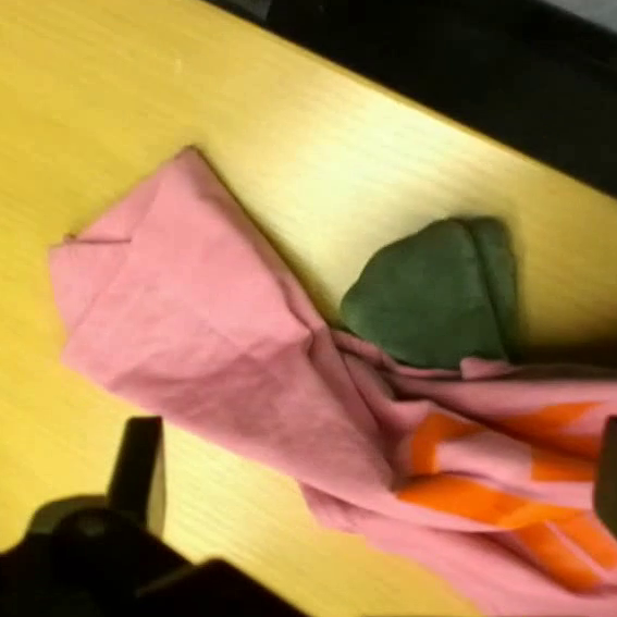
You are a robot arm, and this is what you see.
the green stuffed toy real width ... 7.7 cm
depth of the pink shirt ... 40.3 cm
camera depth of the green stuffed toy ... 36.1 cm
